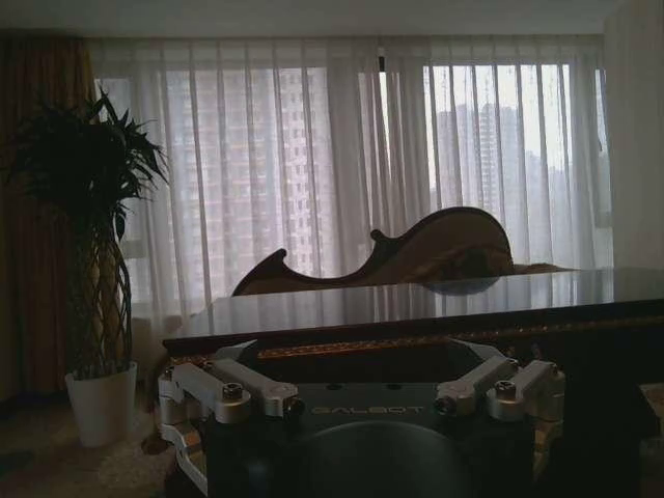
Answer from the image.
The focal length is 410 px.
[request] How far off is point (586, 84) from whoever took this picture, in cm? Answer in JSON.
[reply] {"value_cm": 308}
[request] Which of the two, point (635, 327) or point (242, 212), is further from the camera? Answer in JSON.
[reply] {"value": "point (242, 212)"}
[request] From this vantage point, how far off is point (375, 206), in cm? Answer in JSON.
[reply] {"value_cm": 293}
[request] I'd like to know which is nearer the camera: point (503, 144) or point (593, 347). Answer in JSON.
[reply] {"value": "point (593, 347)"}
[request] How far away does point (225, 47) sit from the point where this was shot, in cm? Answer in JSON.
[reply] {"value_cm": 276}
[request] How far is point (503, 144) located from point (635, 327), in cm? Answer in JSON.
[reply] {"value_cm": 261}
